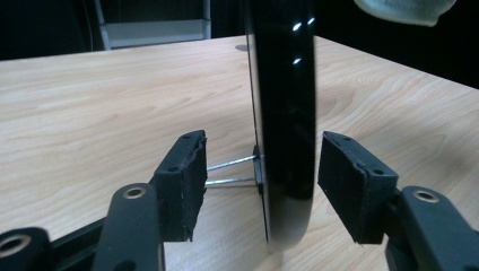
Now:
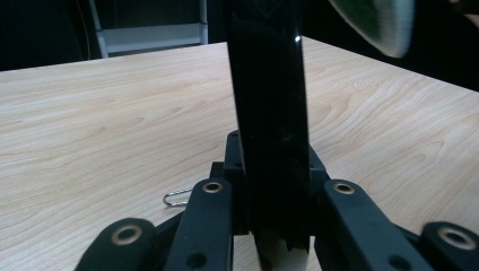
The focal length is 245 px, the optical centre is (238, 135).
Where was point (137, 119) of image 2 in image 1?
[148, 107]
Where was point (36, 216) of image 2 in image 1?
[57, 194]
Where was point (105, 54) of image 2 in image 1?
[108, 48]
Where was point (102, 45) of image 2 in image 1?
[105, 39]
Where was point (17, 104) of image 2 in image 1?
[31, 91]
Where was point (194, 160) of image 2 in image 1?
hidden
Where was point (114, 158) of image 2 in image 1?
[128, 143]
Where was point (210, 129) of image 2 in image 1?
[220, 118]
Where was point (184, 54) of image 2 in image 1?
[191, 48]
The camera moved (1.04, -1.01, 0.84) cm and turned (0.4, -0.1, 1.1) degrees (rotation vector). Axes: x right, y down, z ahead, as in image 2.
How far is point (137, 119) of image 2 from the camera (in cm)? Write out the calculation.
Same point in image 1: (148, 107)
Lens distortion: small
Corrected for the turn = (148, 107) rotated by (-0.4, 0.1, -1.1) degrees = (148, 110)
Parallax in x = 148 - 137 = 11 px
Pixels from centre = 148 - 238 = -90 px
Depth = (focal length * move right - pixels from centre * move ahead) / parallax = (245 * 1.04 - (-90) * 0.84) / 11 = (254.8 - (-75.6)) / 11 = 330.4 / 11 = 30.0 cm
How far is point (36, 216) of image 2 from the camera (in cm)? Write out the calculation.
Same point in image 1: (57, 194)
Lens distortion: small
Corrected for the turn = (57, 194) rotated by (-0.4, 0.1, -1.1) degrees = (59, 199)
Parallax in x = 59 - 36 = 23 px
Pixels from centre = 59 - 238 = -179 px
Depth = (focal length * move right - pixels from centre * move ahead) / parallax = (245 * 1.04 - (-179) * 0.84) / 23 = (254.8 - (-150.36)) / 23 = 405.16 / 23 = 17.6 cm
